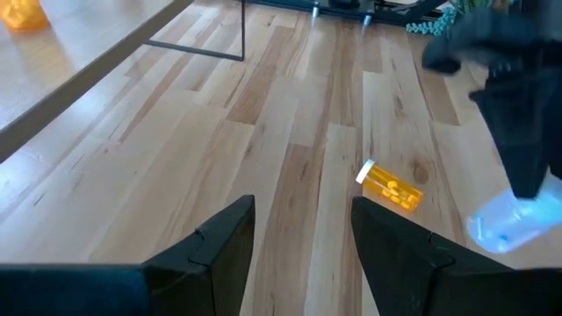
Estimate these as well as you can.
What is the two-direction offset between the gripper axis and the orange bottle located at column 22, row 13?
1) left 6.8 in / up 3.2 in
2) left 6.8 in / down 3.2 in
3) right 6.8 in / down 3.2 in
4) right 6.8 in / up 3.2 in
1)
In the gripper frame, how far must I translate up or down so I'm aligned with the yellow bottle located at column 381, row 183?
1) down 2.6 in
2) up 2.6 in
1)
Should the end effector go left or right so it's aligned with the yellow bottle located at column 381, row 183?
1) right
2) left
1)
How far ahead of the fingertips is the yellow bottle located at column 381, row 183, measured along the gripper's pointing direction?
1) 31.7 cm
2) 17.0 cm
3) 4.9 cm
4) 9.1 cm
2)
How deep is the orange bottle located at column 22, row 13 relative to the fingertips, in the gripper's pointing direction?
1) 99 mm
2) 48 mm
1)
